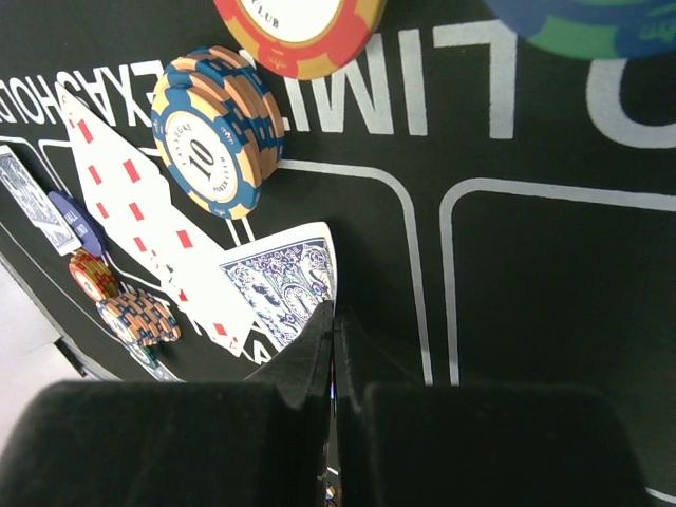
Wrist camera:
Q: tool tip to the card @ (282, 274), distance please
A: 26 mm
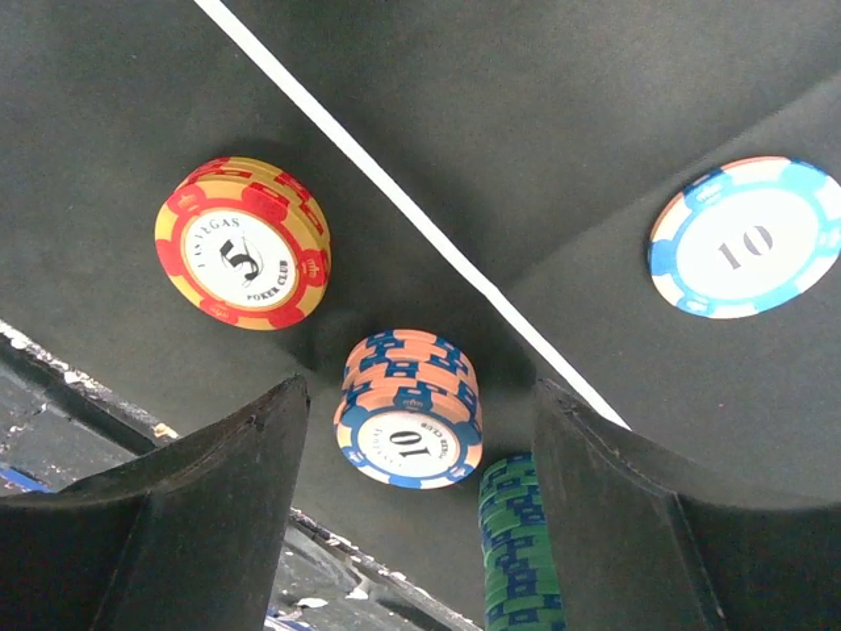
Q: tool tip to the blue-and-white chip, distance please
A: 91 mm
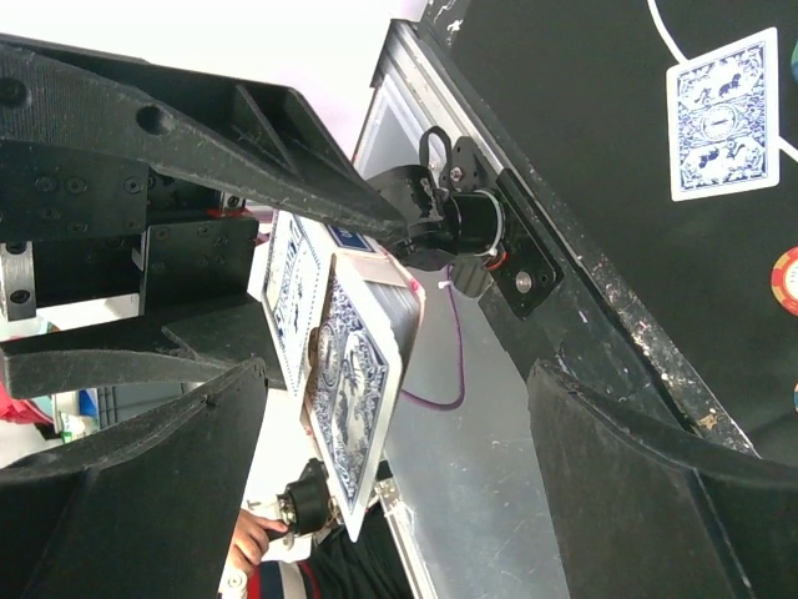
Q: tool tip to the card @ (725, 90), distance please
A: 292 mm
